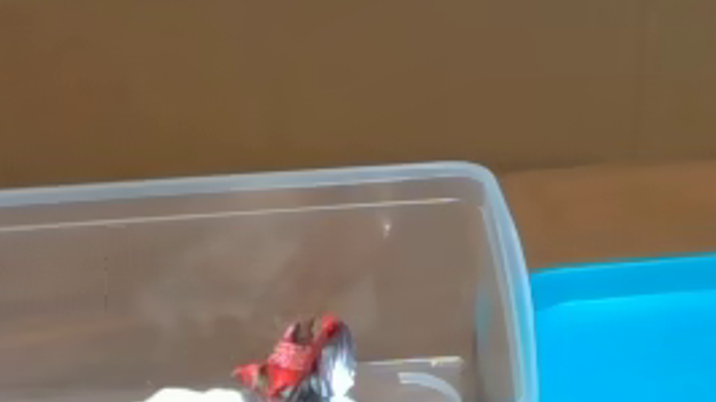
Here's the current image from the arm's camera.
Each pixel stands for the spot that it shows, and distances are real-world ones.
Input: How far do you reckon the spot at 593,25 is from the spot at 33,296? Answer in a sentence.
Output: The distance separating the spot at 593,25 and the spot at 33,296 is roughly 37.7 cm.
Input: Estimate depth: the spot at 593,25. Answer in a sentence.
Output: The camera sees the spot at 593,25 at a depth of 57.4 cm.
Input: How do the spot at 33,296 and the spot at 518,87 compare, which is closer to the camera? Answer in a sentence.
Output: Out of the spot at 33,296 and the spot at 518,87, closest to the camera is the spot at 33,296.
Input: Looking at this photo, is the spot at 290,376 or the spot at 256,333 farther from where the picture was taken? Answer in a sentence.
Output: Measured from the camera, the farther of the spot at 290,376 and the spot at 256,333 is the spot at 256,333.
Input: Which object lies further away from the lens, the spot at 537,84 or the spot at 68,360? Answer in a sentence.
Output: Depth comparison of the spot at 537,84 and the spot at 68,360: the farther is the spot at 537,84.
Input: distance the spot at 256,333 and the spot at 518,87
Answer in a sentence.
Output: The 3D distance between the spot at 256,333 and the spot at 518,87 comes to 27.6 cm.
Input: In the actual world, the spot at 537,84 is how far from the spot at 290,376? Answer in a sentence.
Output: The estimated distance from the spot at 290,376 to the spot at 537,84 is 36.3 cm.
